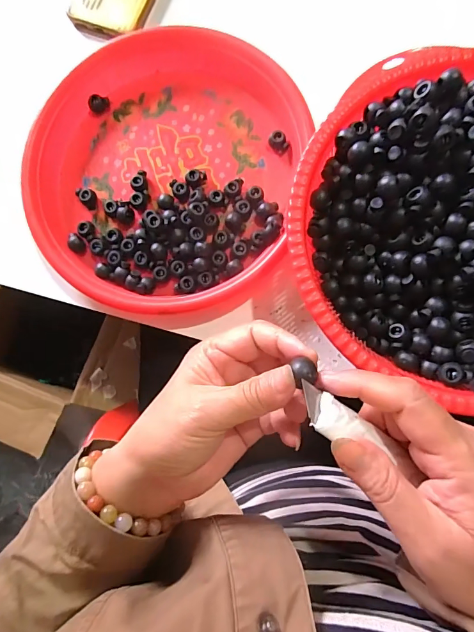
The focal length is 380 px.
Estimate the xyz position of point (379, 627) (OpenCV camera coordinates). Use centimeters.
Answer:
(6.3, 13.8, 16.9)

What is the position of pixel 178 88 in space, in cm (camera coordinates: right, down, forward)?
(-5.6, -21.5, 36.5)

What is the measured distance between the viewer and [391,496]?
168mm

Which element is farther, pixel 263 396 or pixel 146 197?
pixel 146 197

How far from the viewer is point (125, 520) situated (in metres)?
0.221

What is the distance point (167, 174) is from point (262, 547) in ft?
1.003

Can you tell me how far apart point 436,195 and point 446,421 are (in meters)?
0.157

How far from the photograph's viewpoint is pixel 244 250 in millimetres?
334

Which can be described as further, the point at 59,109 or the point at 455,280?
the point at 59,109

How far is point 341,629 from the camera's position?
0.544 ft

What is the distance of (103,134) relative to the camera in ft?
1.198

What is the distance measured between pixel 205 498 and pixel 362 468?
17.2cm

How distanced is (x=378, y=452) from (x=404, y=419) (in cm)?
1.9

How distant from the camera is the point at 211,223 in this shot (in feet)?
1.108

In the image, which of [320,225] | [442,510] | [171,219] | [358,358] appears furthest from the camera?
[171,219]

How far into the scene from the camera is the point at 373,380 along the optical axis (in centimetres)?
18.2

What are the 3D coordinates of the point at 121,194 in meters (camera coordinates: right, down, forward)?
(-0.107, -0.112, 0.354)

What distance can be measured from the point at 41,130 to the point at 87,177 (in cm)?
5.3

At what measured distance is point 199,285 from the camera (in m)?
0.336

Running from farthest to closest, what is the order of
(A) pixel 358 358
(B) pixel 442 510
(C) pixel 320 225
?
(C) pixel 320 225 → (A) pixel 358 358 → (B) pixel 442 510

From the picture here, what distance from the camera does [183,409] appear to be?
0.667ft

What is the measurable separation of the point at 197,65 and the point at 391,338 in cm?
30.5
